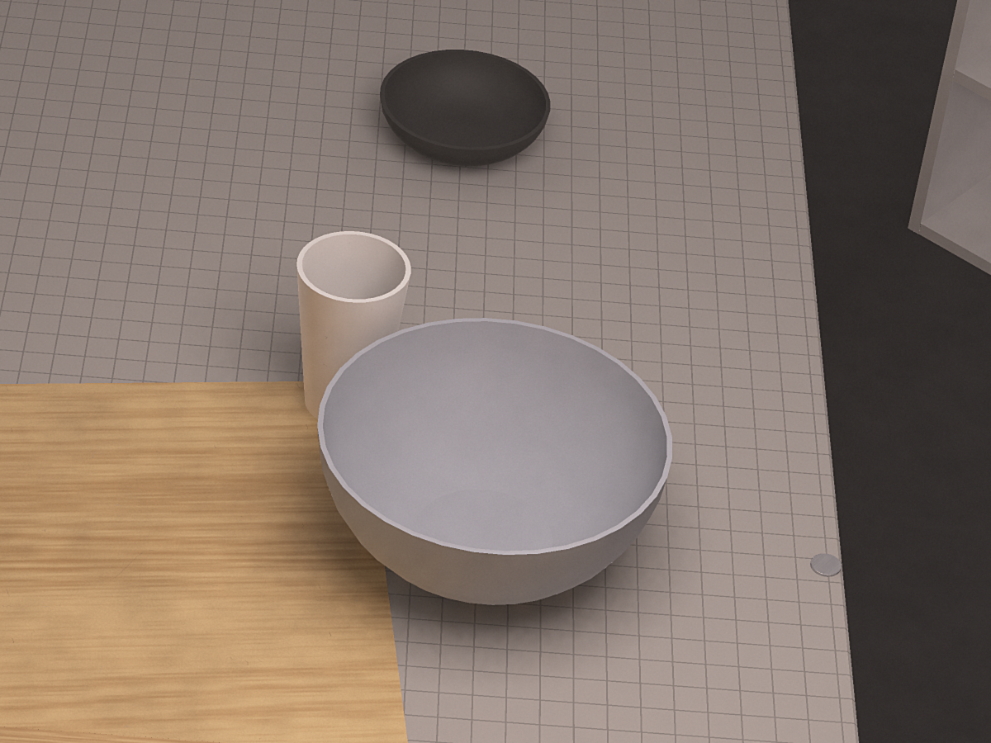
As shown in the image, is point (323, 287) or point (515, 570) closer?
point (515, 570)

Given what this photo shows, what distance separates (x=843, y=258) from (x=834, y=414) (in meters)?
0.249

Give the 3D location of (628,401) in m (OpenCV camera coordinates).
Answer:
(0.077, 0.017, 1.875)

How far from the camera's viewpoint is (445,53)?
7.181 feet

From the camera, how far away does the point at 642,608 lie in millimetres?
1843

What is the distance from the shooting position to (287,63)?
222.0 centimetres

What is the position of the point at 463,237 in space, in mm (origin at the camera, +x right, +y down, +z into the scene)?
(-20, -86, 2090)

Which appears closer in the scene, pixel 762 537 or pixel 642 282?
pixel 762 537

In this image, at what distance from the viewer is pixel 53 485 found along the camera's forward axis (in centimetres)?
187.7

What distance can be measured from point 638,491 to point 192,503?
0.258 metres

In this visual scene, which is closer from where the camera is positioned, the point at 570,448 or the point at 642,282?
the point at 570,448

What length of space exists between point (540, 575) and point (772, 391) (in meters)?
0.297

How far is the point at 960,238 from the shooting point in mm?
3359

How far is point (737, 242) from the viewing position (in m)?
2.112

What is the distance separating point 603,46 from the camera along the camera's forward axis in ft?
7.447

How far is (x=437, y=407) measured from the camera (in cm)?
190.6

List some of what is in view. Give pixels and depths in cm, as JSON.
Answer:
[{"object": "bowl", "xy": [464, 106], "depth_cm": 219.2}, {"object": "cup", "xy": [346, 302], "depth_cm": 186.4}]

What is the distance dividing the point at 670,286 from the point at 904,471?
1.068 metres
